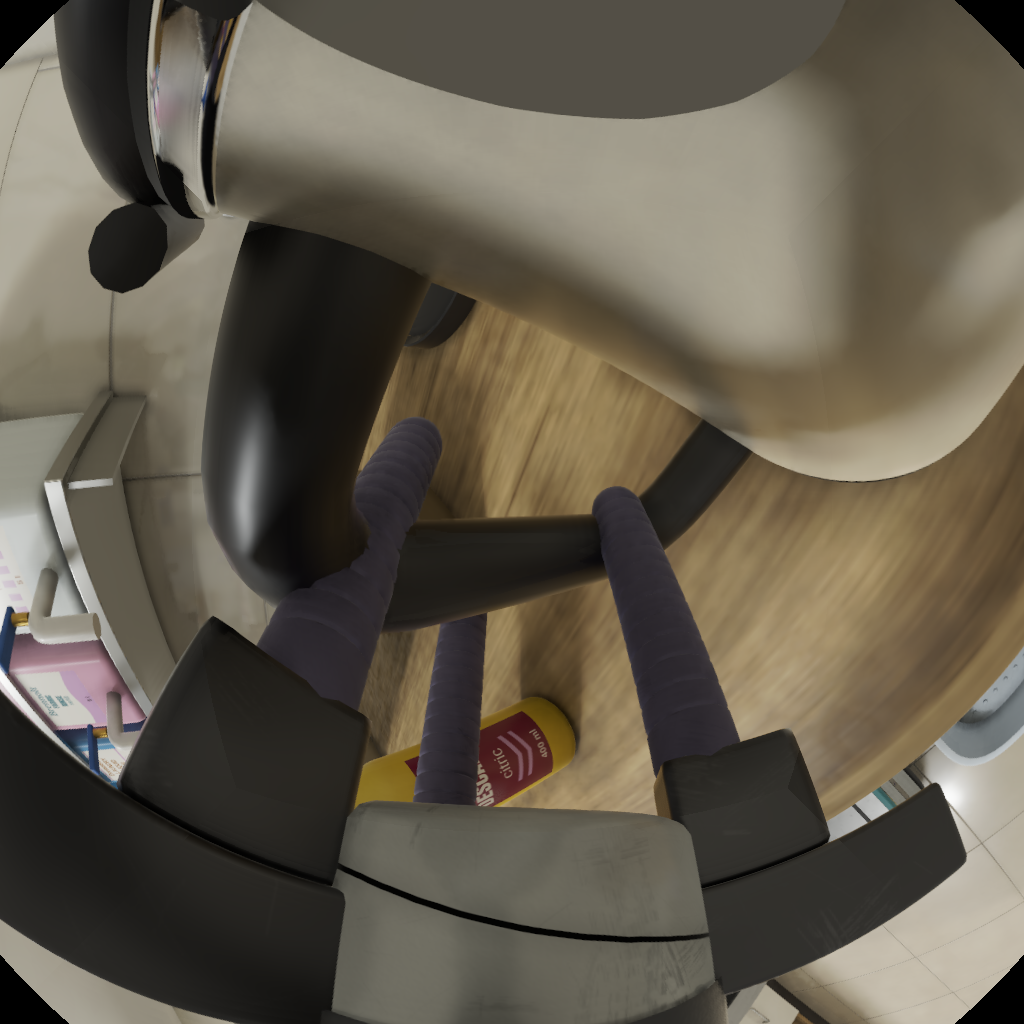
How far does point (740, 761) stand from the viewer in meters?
0.050

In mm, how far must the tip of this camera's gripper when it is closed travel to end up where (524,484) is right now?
141

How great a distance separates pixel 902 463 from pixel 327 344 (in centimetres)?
12.9

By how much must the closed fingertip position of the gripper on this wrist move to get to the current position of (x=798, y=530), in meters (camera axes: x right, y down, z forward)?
(0.128, 0.007, 0.006)

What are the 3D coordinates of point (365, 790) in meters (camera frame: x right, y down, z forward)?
(-0.081, 0.153, 0.178)

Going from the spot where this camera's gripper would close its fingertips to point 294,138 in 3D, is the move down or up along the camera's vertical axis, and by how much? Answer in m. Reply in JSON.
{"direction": "up", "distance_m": 0.020}

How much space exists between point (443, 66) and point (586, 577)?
11.4 centimetres

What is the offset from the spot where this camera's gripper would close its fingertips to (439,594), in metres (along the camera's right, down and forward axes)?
(-0.010, 0.015, -0.063)

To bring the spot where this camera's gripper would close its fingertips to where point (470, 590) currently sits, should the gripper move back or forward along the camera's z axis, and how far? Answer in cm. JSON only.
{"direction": "back", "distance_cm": 5.7}

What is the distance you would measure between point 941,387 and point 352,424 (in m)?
0.074

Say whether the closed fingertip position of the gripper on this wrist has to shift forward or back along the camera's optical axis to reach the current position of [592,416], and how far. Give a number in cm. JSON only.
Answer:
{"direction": "forward", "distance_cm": 8.9}

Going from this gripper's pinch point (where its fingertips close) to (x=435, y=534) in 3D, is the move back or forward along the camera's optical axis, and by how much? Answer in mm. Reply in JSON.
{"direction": "back", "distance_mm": 58}

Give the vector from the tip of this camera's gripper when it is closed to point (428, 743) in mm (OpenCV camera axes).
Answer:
(-19, 63, -43)

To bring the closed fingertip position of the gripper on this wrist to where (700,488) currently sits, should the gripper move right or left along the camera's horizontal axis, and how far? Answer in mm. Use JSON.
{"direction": "right", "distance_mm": 71}

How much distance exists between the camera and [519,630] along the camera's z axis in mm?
296

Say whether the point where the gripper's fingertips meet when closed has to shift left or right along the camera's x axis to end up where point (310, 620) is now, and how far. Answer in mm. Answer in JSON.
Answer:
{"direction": "left", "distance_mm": 23}

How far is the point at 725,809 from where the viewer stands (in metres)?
0.044

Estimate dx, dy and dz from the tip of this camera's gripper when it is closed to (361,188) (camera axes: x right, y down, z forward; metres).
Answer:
(-0.005, -0.020, -0.123)

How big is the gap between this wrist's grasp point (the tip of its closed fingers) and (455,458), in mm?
212

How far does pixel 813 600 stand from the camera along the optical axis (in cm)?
14.2
